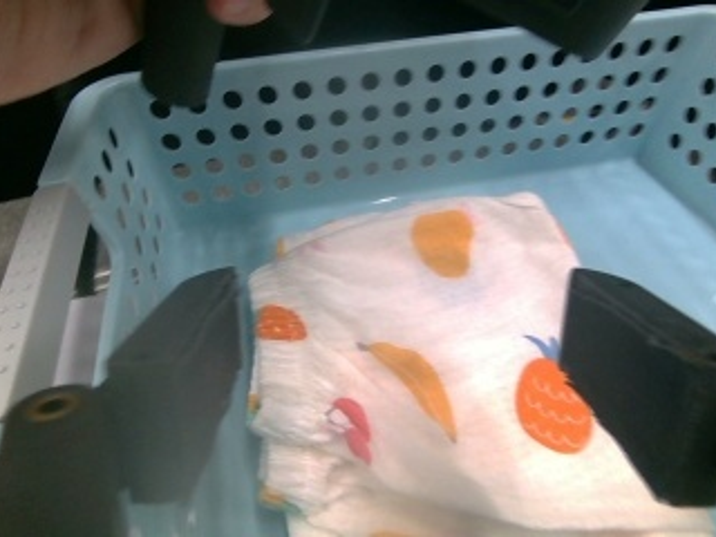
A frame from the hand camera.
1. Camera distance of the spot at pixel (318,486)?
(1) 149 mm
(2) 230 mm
(1)
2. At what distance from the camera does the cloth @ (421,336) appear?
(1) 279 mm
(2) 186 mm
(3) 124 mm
(2)
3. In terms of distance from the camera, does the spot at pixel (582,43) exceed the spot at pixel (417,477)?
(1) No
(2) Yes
(1)
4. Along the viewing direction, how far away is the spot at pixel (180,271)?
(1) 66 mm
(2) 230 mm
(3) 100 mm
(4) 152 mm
(2)
